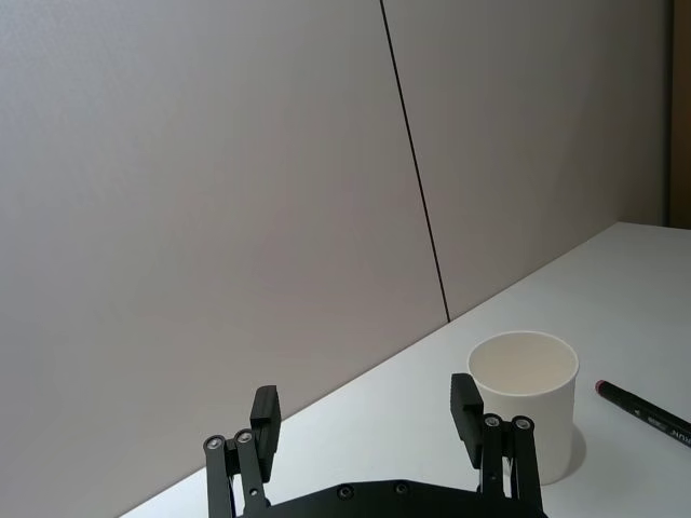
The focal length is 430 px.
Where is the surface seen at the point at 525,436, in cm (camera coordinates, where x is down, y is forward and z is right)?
(6.8, 15.6, 6.6)

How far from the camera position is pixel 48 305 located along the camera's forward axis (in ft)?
1.281

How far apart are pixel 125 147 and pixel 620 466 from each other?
1.748 feet

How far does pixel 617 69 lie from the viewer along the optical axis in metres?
0.715

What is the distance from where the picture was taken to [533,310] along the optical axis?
2.009 feet

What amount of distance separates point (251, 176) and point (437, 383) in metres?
0.332

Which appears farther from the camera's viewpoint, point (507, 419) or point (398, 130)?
point (398, 130)

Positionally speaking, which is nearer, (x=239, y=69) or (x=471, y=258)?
(x=239, y=69)

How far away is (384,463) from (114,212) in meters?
0.367

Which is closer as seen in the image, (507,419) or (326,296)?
(507,419)

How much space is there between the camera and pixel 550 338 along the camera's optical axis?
371 mm

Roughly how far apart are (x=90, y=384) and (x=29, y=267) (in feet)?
0.425

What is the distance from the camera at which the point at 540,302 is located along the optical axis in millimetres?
625

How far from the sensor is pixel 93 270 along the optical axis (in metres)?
0.403

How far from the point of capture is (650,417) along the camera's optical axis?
389mm

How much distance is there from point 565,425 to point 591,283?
364 millimetres

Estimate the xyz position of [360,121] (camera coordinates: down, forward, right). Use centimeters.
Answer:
(-15.8, 51.1, 1.5)

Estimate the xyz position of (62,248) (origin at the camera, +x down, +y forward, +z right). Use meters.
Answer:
(-0.004, 0.387, -0.262)

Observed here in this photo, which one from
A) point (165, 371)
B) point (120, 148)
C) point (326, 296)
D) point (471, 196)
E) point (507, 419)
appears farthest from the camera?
point (471, 196)

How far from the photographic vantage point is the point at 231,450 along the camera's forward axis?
0.159 metres

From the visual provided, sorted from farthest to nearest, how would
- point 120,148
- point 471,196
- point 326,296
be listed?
point 471,196 > point 326,296 > point 120,148

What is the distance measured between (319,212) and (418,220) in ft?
0.490

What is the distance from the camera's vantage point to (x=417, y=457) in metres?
0.434
